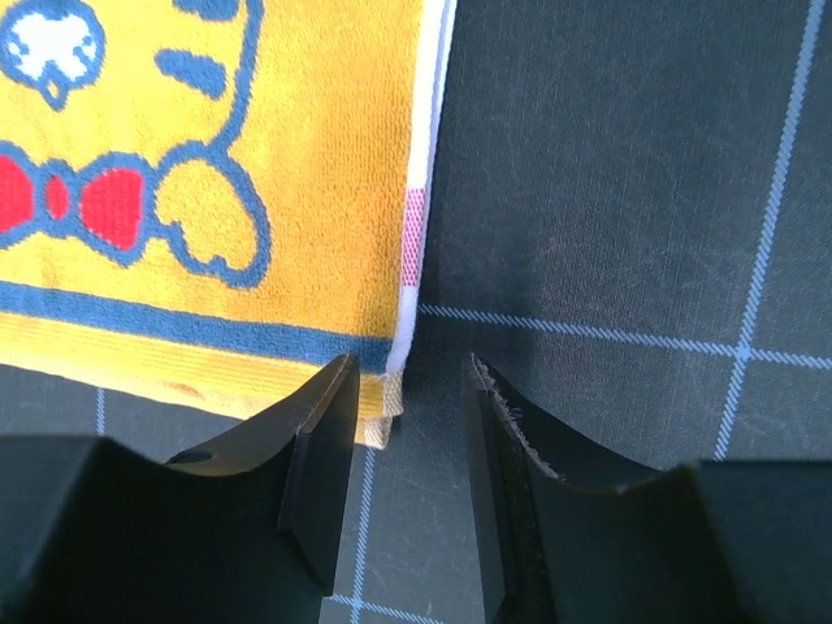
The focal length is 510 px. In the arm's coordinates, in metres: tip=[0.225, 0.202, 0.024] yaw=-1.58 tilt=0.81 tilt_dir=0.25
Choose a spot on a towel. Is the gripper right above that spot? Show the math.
Towel: pixel (215, 161)
Spot straight below the gripper: (419, 364)
Error right in the picture ≈ -0.064 m
Error up in the picture ≈ 0.063 m
Picture right, in the arm's axes = (cos(yaw), sin(yaw)) = (cos(-1.58), sin(-1.58)) = (-0.009, -1.000)
Picture up, in the arm's axes = (-sin(yaw), cos(yaw)) = (1.000, -0.009)
Move = error right × picture right + error up × picture up = -0.064 × (-0.009, -1.000) + 0.063 × (1.000, -0.009) = (0.064, 0.063) m
Target = tip + move = (0.225, 0.202) + (0.064, 0.063) = (0.289, 0.265) m
Distance to move = √(0.064² + 0.063²) = 0.090 m
Lined up (within 0.02 m)? 0.090 ≥ 0.02, so no
